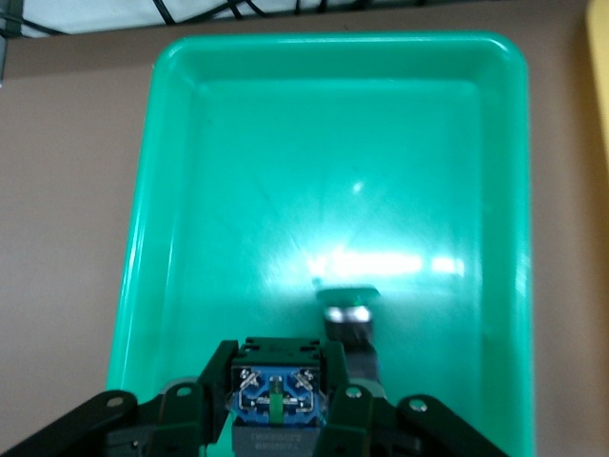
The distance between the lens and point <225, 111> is 0.278 m.
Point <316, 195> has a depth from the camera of 0.259 m.
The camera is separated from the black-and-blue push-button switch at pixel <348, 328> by 0.212 m.
